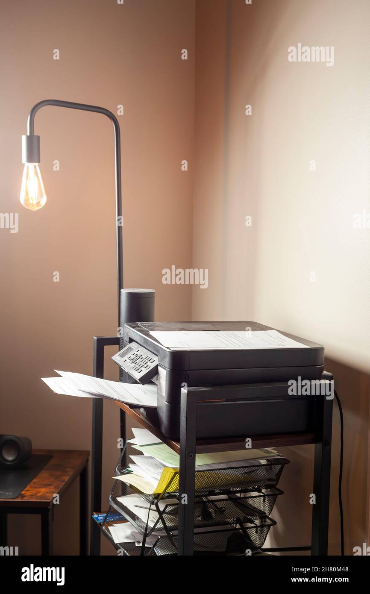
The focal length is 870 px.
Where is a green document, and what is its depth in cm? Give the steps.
Position in the image: (202, 458)
Edges: (132, 446), (275, 455)
Size in pixels = √((275 − 132)² + (455 − 446)²) = 143 px
Actual size ≈ 31.6 cm
Depth = focal length × actual size ÷ size in pixels = 870 × 31.6 ÷ 143 = 192.3 cm
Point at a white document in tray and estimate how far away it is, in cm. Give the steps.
Position in the image: (226, 339)
Edges: (150, 333), (306, 344)
Size in pixels = √((306 − 150)² + (344 − 333)²) = 156 px
Actual size ≈ 33.7 cm
Depth = focal length × actual size ÷ size in pixels = 870 × 33.7 ÷ 156 = 187.9 cm
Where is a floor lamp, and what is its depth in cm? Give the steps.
Position in the image: (127, 298)
Edges: (63, 103), (95, 548)
Size in pixels = √((95 − 63)² + (548 − 103)²) = 446 px
Actual size ≈ 122.7 cm
Depth = focal length × actual size ÷ size in pixels = 870 × 122.7 ÷ 446 = 239.3 cm
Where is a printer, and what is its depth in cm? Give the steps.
Position in the image: (221, 373)
Edges: (114, 357), (321, 378)
Size in pixels = √((321 − 114)² + (378 − 357)²) = 208 px
Actual size ≈ 42.9 cm
Depth = focal length × actual size ÷ size in pixels = 870 × 42.9 ÷ 208 = 179.4 cm
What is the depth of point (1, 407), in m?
2.966
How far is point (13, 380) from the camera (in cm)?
296.0
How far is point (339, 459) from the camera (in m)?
1.886
